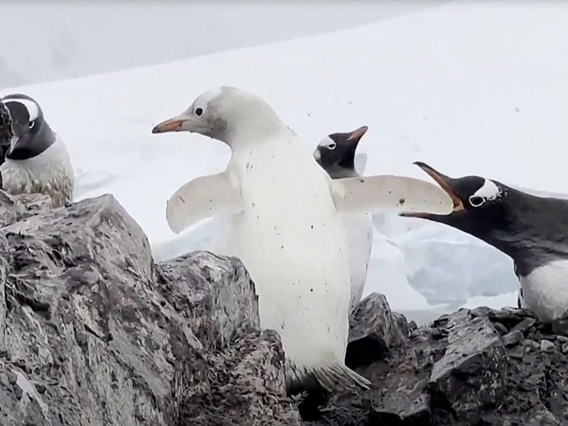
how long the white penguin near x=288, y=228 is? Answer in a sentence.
The true length of the white penguin near x=288, y=228, not its pixel size, is 0.7 metres.

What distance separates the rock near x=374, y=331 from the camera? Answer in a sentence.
Seen from the camera, the rock near x=374, y=331 lies at a depth of 2.4 metres.

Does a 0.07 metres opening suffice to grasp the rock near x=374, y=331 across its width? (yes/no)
No.

